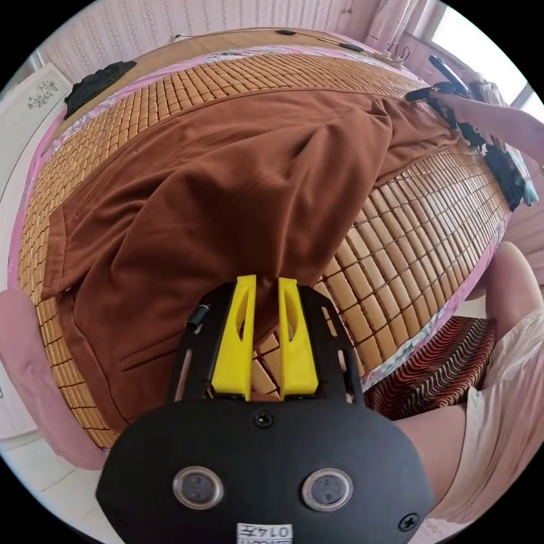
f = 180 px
As far as I can tell, pixel (141, 400) is 151 mm from the camera.
Measured from the camera, pixel (412, 167) is 265 mm away.
The estimated depth of pixel (174, 128) from the camera is 249 mm.
Ranking pixel (258, 123) and pixel (369, 243) by depth, the farther comes out as pixel (258, 123).
The camera depth at pixel (147, 389) is 155 mm.
